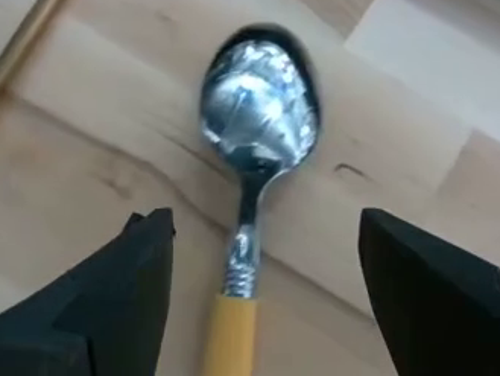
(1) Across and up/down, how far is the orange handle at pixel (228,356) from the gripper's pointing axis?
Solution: To center the orange handle at pixel (228,356) on the tool axis, the gripper moves 0.011 m to the left and 0.055 m down.
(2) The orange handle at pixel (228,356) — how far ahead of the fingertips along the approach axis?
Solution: Still 0.021 m.
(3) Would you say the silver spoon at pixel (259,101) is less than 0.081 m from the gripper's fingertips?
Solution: Yes.
